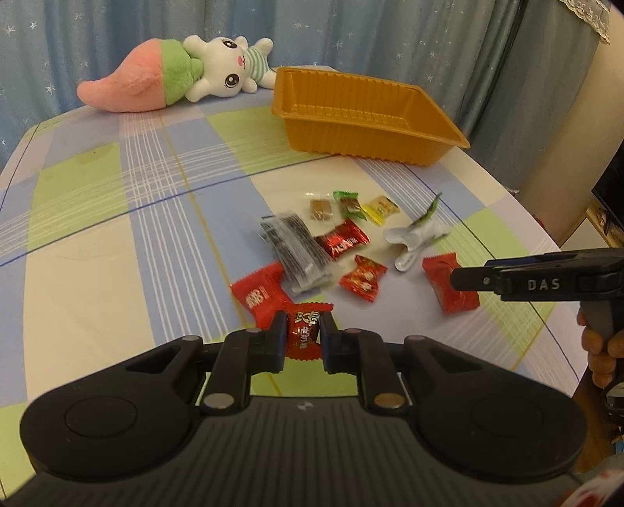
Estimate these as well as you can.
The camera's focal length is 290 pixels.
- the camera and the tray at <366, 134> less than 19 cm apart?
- no
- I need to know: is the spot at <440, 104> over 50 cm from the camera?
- yes
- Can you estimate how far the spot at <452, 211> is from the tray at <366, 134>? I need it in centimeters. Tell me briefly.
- roughly 15.2 cm
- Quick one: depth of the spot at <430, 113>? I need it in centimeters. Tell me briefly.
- Roughly 42.3 cm from the viewpoint.
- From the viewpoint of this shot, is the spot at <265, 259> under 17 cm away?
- no
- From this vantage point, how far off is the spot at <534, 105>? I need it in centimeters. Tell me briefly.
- The depth is 83.0 cm.
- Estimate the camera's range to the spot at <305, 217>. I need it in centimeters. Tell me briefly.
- The spot at <305, 217> sits about 30.9 cm away.
